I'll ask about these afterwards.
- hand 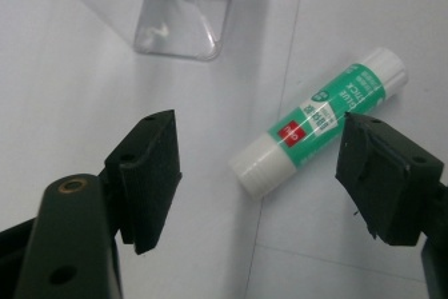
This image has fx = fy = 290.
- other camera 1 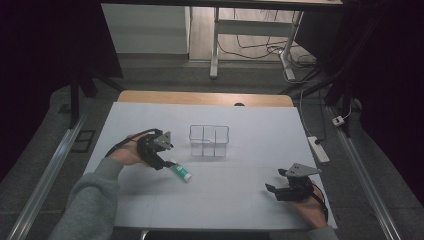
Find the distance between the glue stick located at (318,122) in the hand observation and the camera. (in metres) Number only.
0.138

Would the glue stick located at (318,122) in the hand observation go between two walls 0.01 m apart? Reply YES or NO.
NO

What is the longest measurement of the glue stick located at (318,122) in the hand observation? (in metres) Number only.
0.095

